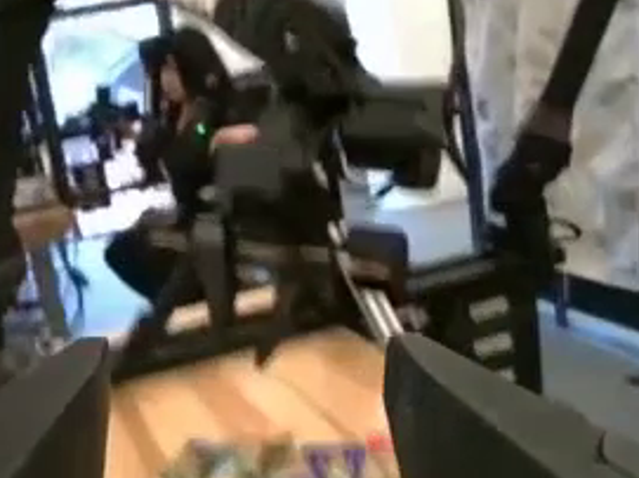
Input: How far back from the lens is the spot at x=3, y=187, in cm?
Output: 65.0 centimeters
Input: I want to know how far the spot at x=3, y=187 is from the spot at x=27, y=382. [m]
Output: 0.622 meters
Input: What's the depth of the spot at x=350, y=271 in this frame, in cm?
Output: 53.2 centimeters
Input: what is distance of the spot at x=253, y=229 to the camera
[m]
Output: 0.523 meters
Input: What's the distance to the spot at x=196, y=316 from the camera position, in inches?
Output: 32.0 inches
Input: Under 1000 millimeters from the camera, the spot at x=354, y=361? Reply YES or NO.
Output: YES
